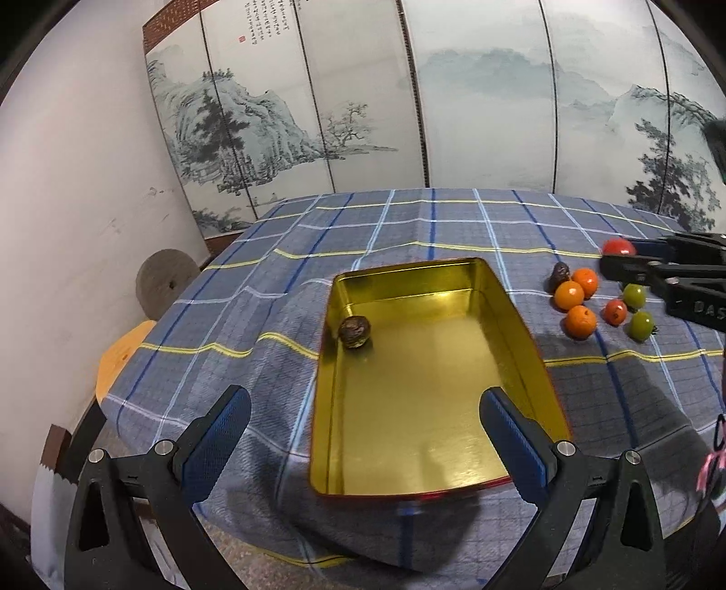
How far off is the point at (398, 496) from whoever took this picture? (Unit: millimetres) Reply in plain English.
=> From the lens, the point at (398, 496) is about 134 mm away.
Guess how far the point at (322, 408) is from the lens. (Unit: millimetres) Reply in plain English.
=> The point at (322, 408) has a depth from the camera of 208 mm.
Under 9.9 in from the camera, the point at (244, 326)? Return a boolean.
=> false
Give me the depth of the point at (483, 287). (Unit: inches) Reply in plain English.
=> The distance from the camera to the point at (483, 287) is 11.9 in.
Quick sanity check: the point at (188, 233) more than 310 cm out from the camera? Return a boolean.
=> false
